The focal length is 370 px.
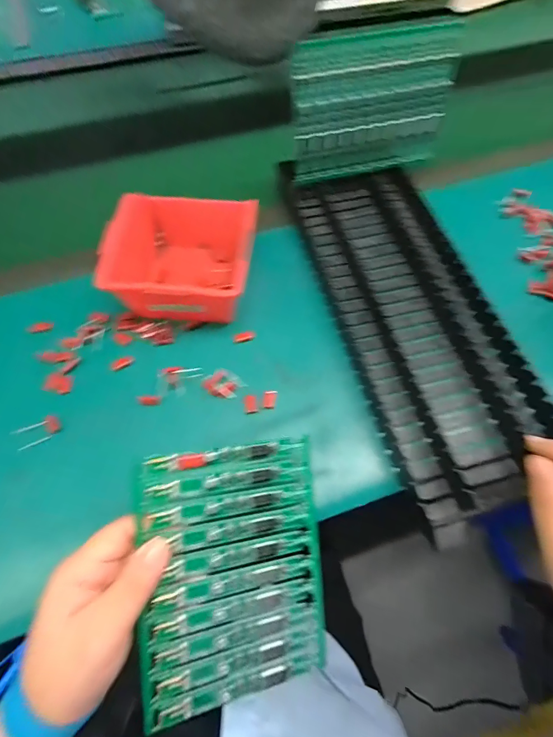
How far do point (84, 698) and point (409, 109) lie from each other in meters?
0.536

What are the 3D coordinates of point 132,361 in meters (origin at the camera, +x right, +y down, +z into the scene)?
(-0.133, -0.006, 0.340)

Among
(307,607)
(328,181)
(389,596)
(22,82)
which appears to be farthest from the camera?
(389,596)

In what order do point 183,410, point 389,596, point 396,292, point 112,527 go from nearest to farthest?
1. point 112,527
2. point 183,410
3. point 396,292
4. point 389,596

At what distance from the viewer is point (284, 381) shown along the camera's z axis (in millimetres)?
337

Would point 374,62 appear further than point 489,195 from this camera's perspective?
No

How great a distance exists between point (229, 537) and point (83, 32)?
893 millimetres

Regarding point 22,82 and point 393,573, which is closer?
point 22,82

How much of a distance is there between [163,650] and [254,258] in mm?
339

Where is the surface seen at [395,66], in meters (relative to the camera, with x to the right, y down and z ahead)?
(0.113, -0.286, 0.348)

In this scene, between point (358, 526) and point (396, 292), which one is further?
point (358, 526)

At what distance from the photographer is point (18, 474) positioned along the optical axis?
328 millimetres

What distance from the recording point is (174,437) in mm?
321

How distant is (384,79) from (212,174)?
0.724 feet

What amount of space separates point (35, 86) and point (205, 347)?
626 mm

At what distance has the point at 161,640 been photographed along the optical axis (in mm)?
227

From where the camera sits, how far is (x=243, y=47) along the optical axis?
0.468 meters

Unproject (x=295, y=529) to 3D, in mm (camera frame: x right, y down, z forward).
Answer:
(13, 114, 261)

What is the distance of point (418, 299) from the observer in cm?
37.0

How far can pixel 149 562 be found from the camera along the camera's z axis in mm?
218

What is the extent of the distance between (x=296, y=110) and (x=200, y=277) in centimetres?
18.5

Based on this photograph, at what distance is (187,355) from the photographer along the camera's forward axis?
1.119ft

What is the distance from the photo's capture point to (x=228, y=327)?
0.356 meters
